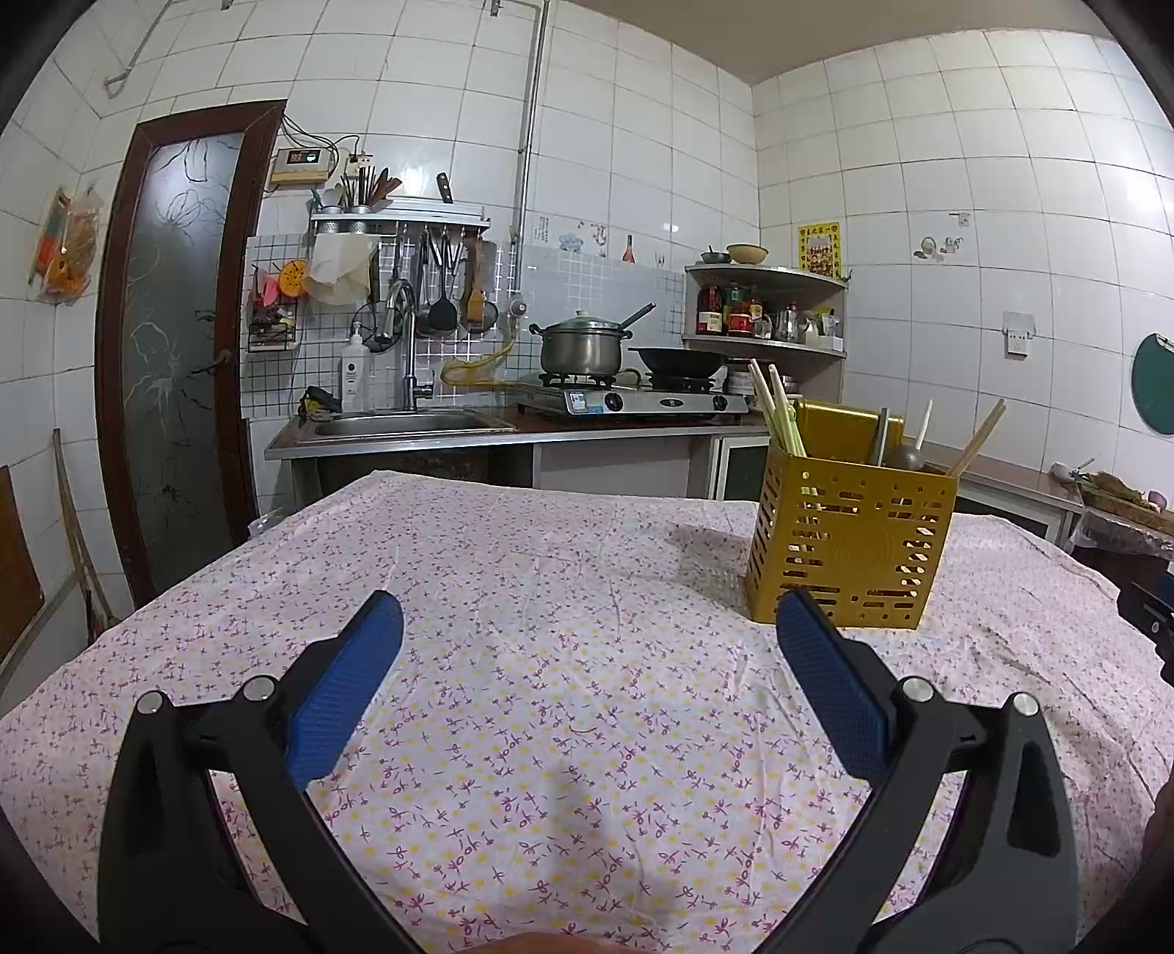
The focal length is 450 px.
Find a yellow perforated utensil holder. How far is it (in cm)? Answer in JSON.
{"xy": [858, 534], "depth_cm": 29.0}
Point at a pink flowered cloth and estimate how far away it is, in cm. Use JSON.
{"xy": [580, 746], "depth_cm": 19.6}
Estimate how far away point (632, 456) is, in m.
1.28
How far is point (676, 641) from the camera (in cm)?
29.3
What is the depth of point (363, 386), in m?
1.29
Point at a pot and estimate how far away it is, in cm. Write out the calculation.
Pixel: (580, 346)
Edges: (592, 316), (598, 376)
Size in pixels = √((598 − 592)² + (376 − 316)²) = 60 px
True size ≈ 17.6 cm
Depth = focal length × true size / size in pixels = 450 × 17.6 / 60 = 132.0 cm
